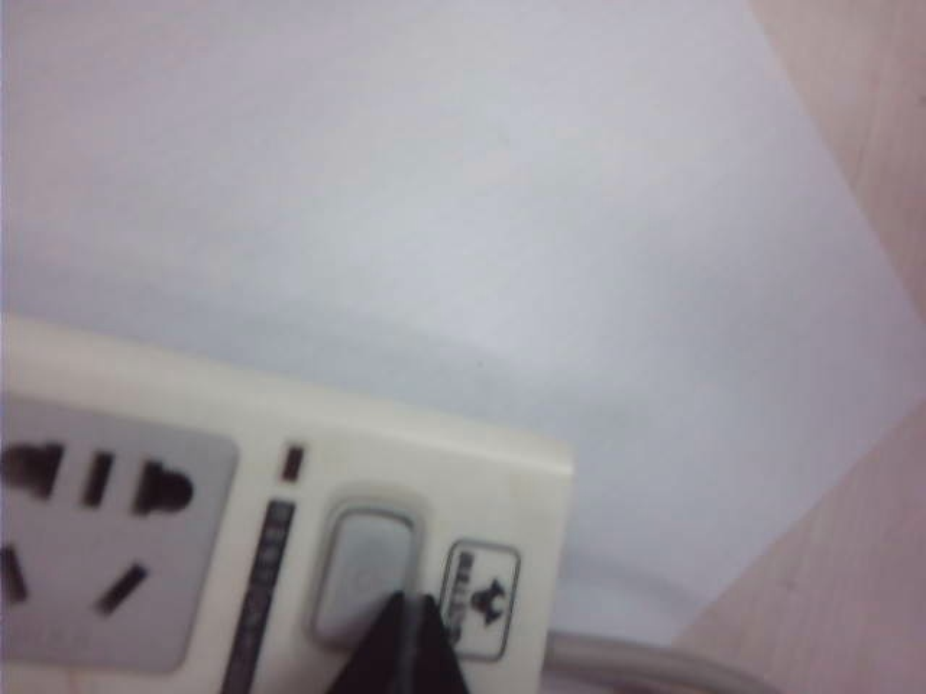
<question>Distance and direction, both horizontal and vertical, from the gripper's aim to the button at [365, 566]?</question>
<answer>Left: 6 mm, up: 7 mm.</answer>
